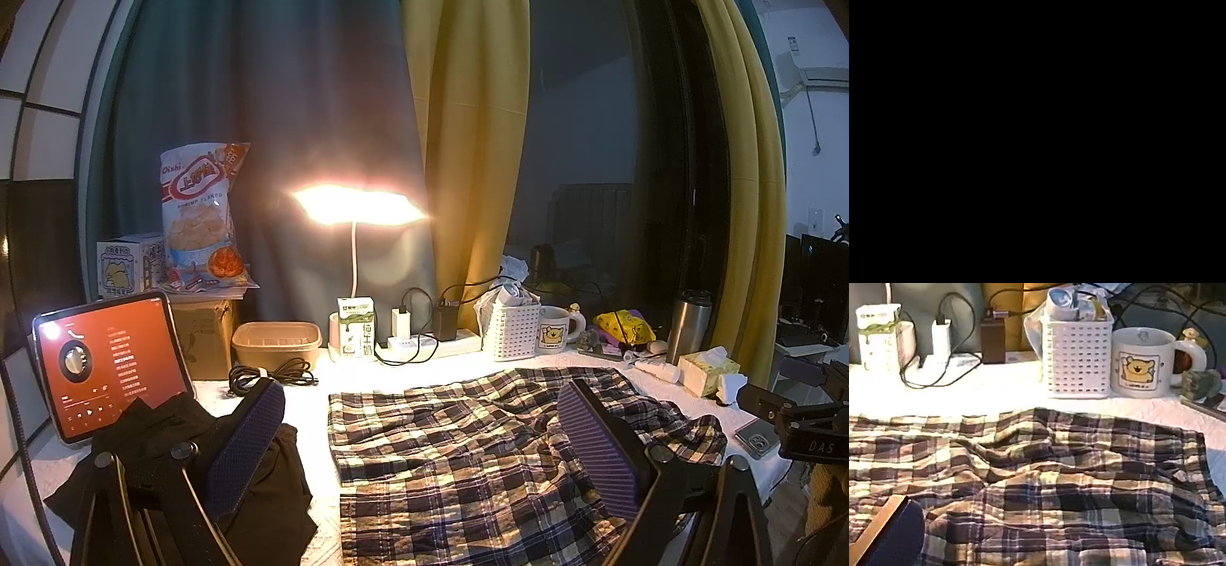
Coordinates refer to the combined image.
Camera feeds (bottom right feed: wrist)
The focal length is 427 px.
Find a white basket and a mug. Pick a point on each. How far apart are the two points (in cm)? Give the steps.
White basket: pixel (1079, 354), depth ≈ 58.2 cm
Mug: pixel (1145, 361), depth ≈ 59.4 cm
Gap across the image ≈ 9.2 cm
Depth gap = 59.4 - 58.2 = 1.2 cm
Straight-line distance = √(gap across the image² + depth gap²) = √(9.2² + 1.2²) = 9.3 cm
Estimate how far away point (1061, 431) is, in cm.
47.7
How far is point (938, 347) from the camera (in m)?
0.642
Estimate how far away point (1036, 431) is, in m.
0.471
